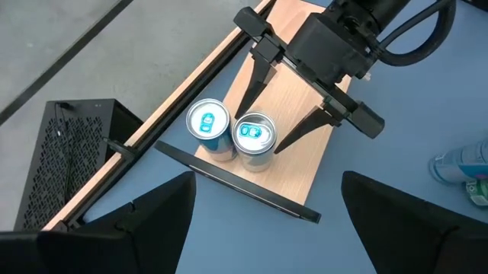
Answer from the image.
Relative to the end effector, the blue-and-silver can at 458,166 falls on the right.
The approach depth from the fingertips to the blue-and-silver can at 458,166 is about 24.3 centimetres.
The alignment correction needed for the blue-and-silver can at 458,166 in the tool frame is 31.5 centimetres to the right and 11.2 centimetres down.
